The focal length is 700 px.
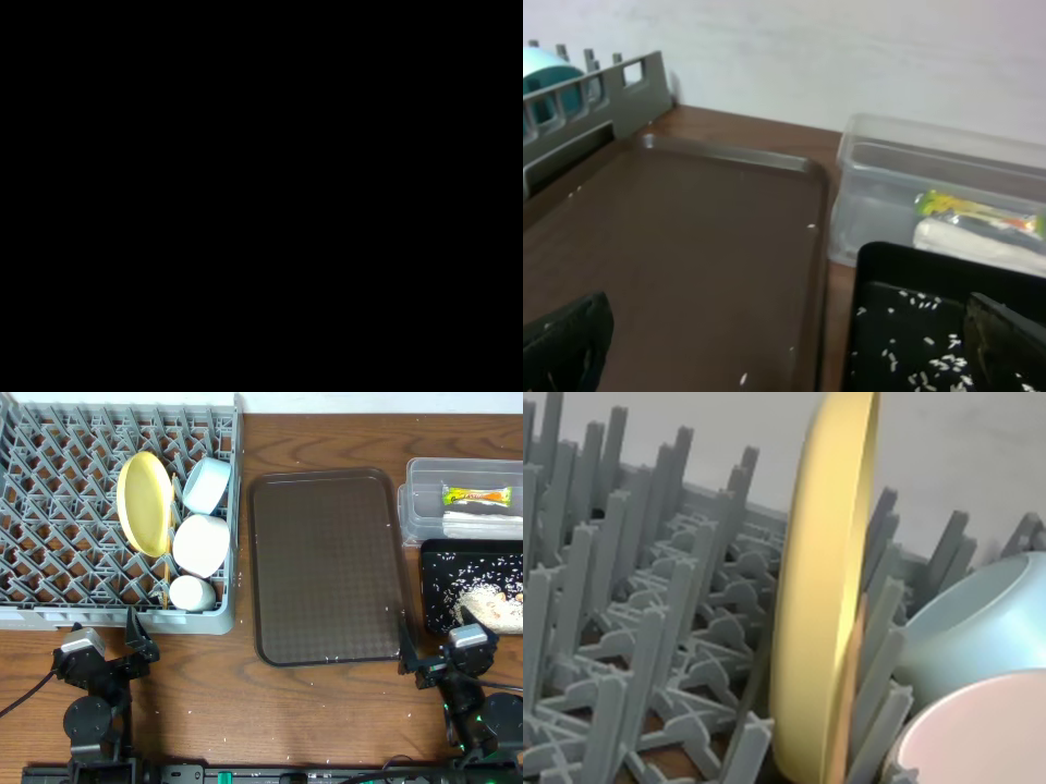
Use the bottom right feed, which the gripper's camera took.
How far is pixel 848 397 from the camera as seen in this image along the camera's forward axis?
0.875ft

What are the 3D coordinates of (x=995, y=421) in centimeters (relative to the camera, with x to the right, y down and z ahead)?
(16.0, -12.9, 58.4)

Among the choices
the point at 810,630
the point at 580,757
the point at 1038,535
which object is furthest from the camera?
the point at 1038,535

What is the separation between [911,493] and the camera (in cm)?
61.0

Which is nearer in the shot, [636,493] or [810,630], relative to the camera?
[810,630]

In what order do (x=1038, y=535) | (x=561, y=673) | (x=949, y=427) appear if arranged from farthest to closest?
(x=949, y=427)
(x=1038, y=535)
(x=561, y=673)

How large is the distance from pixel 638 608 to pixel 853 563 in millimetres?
226

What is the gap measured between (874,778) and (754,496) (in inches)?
14.03

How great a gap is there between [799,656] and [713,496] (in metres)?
0.37

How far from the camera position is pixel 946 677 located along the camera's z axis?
34.9 centimetres

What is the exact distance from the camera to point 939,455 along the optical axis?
597 millimetres

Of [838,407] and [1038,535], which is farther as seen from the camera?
[1038,535]

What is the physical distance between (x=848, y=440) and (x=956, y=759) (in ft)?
0.41

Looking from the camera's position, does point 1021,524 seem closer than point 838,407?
No

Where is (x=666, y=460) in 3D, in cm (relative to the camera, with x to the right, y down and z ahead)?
(-9.2, -9.7, 53.1)

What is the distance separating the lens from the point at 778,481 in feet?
2.00

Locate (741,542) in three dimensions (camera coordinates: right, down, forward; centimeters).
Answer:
(-3.5, -3.5, 54.8)

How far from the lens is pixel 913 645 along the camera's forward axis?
37.0 centimetres

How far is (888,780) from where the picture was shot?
0.26 metres

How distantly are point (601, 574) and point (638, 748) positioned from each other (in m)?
0.14

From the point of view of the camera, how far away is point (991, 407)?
58.0cm

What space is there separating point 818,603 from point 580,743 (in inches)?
5.54

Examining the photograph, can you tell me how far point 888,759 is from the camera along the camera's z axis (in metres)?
0.29
